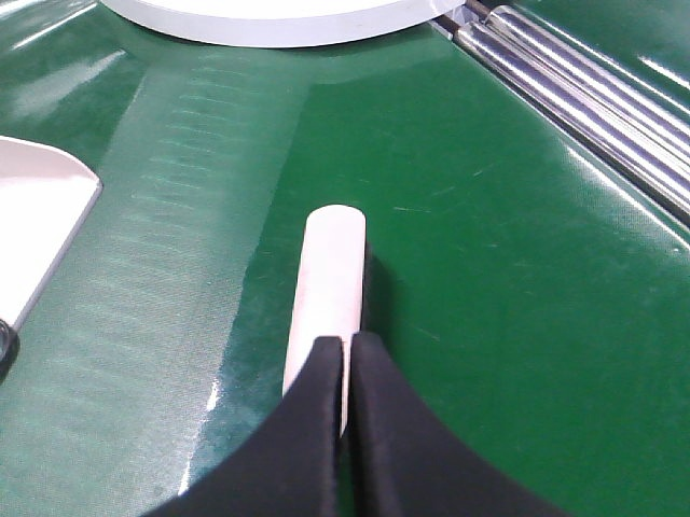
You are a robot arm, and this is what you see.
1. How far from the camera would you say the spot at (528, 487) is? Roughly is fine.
roughly 29 cm
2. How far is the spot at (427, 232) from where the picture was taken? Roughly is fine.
roughly 39 cm
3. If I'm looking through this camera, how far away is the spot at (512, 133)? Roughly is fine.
roughly 44 cm
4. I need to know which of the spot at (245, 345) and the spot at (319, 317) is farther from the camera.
the spot at (245, 345)
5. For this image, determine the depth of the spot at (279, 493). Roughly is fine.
roughly 6 cm
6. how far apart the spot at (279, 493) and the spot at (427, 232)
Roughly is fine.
roughly 33 cm
